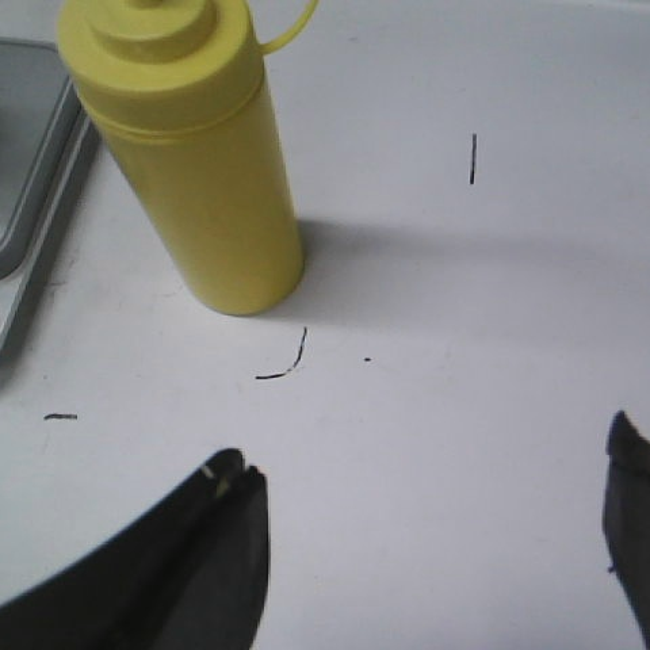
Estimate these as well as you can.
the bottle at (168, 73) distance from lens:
207 millimetres
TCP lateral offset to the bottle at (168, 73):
left by 81 millimetres
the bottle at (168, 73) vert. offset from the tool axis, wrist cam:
up by 66 millimetres
